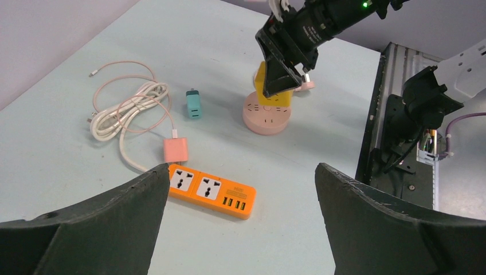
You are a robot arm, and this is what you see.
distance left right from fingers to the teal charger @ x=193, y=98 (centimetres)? For the teal charger @ x=193, y=98: 10.1 cm to the left.
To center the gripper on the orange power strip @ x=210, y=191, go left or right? From what I can see, left.
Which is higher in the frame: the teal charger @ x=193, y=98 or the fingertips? In the frame, the teal charger @ x=193, y=98 appears higher than the fingertips.
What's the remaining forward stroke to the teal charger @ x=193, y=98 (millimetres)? 300 mm ahead.
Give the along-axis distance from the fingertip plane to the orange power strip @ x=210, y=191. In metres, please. Around 0.115 m to go.
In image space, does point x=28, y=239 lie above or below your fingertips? Point x=28, y=239 appears below the fingertips in the photo.
